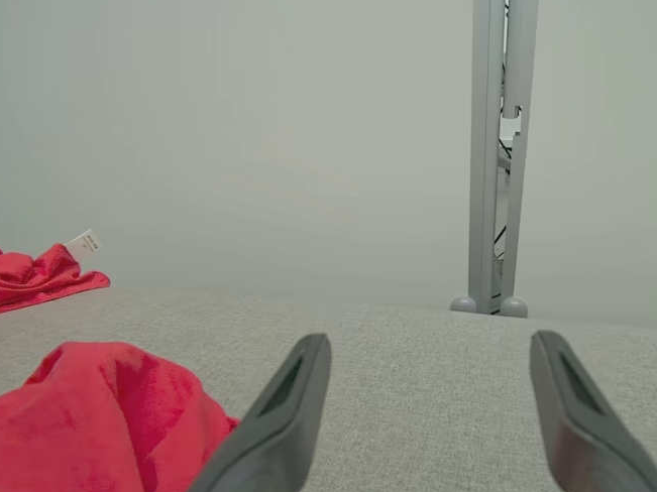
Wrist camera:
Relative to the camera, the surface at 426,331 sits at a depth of 38.8 cm.
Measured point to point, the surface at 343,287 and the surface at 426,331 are 37.7 cm apart.
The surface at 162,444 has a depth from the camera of 21.0 cm.
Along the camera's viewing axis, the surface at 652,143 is 54.0 cm out.
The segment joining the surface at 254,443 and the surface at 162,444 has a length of 15.4 cm.
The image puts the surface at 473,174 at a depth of 63.4 cm.
